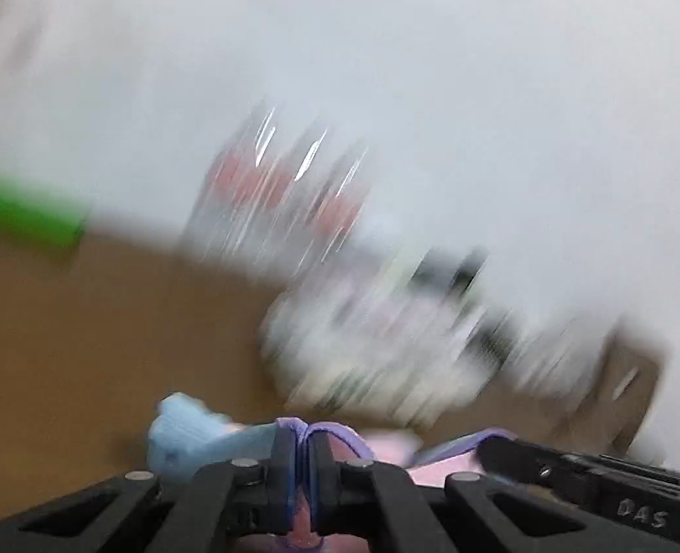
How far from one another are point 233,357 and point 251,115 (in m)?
0.338

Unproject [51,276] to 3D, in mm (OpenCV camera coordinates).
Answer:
(-287, -5, 430)

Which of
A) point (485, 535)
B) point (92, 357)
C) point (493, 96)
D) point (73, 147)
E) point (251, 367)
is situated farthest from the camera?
point (493, 96)

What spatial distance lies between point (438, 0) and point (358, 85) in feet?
0.610

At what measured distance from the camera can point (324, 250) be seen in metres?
0.708

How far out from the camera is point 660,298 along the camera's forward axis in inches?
44.70

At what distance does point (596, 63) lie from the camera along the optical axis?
29.67 inches

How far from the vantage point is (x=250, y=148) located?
24.18 inches

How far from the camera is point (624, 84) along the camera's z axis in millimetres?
791

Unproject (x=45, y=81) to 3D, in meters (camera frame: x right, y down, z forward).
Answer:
(-0.370, -0.261, 0.511)

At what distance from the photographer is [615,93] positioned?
79.5cm

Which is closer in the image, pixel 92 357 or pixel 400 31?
pixel 92 357

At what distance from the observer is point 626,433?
84.9cm

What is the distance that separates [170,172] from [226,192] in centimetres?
8.6

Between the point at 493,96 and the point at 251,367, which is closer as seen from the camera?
the point at 251,367

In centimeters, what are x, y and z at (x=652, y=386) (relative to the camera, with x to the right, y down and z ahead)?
(79.4, 25.4, 102.9)

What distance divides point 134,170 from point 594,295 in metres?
0.969

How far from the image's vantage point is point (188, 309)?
50.7 cm

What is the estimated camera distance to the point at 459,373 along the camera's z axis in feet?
1.602

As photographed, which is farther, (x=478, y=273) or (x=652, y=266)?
(x=652, y=266)

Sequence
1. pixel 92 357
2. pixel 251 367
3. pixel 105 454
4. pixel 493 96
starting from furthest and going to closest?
pixel 493 96
pixel 251 367
pixel 92 357
pixel 105 454

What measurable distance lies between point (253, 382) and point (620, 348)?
821 millimetres

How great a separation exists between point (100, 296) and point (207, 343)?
0.120 meters
